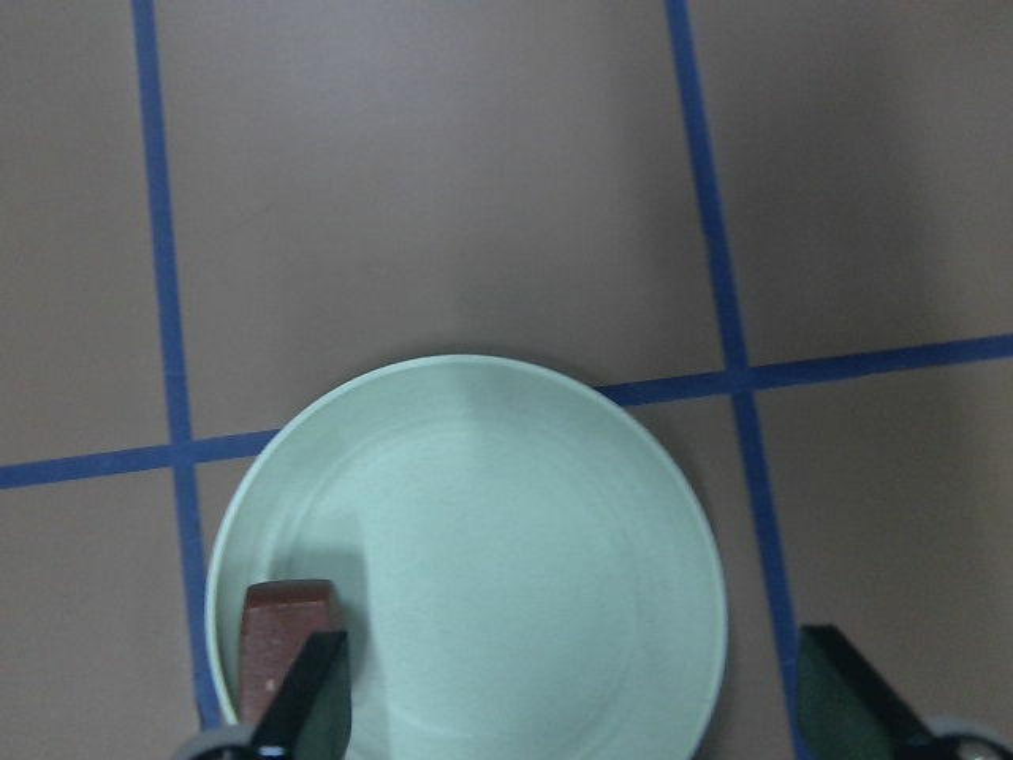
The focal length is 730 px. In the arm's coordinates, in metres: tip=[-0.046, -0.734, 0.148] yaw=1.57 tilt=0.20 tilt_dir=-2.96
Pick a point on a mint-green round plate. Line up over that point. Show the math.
Mint-green round plate: at (512, 542)
Going straight down, the gripper lands at: (554, 553)
Offset right in the picture: about -0.018 m
Offset up in the picture: about 0.004 m
Picture right, in the arm's axes = (cos(yaw), sin(yaw)) = (cos(1.57), sin(1.57)) = (0.001, 1.000)
Picture up, in the arm's axes = (-sin(yaw), cos(yaw)) = (-1.000, 0.001)
Move = offset right * picture right + offset up * picture up = -0.018 * (0.001, 1.000) + 0.004 * (-1.000, 0.001) = (-0.004, -0.018) m
New position = tip + move = (-0.046, -0.734) + (-0.004, -0.018) = (-0.050, -0.752) m
Length of the move = sqrt((-0.004)^2 + (-0.018)^2) = 0.018 m
Lined up to begin with (within 0.02 m)? 0.018 < 0.02, so yes
